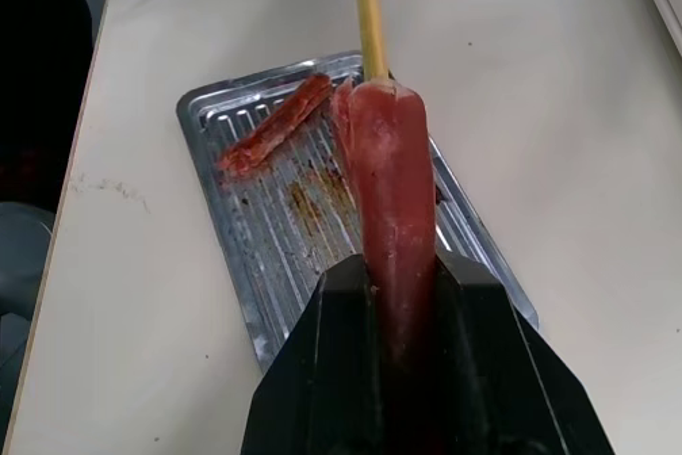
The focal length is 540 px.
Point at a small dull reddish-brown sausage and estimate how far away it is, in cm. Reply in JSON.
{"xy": [251, 150], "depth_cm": 31.1}
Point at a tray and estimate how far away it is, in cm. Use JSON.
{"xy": [287, 224], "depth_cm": 30.4}
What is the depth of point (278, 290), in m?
0.281
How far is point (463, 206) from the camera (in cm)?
31.9
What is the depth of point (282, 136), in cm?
32.3
